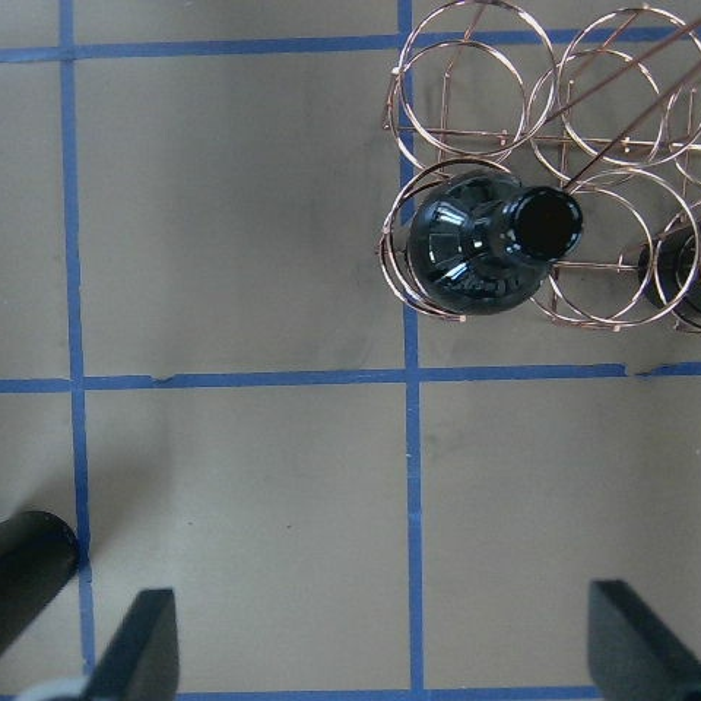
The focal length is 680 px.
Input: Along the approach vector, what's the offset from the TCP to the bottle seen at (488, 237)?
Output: around 0.116 metres
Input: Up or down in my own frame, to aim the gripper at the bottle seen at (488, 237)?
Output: up
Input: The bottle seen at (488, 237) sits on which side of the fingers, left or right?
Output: right
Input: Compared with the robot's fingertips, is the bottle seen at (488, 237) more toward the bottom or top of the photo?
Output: top
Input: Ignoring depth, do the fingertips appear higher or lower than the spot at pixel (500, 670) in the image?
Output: higher
